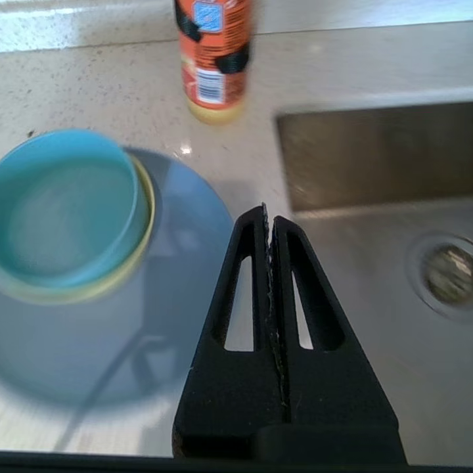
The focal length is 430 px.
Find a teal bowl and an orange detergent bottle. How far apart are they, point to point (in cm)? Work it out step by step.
Teal bowl: at (63, 204), depth ≈ 27.4 cm
Orange detergent bottle: at (212, 20), depth ≈ 27.6 cm
Offset in the image plane ≈ 15.3 cm
Depth offset = 27.6 - 27.4 = 0.2 cm
Straight-line distance = sqrt(offset in the image plane^2 + depth offset^2) = sqrt(15.3^2 + 0.2^2) = 15.3 cm
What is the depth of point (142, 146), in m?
0.364
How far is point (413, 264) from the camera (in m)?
0.553
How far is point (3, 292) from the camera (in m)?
0.290
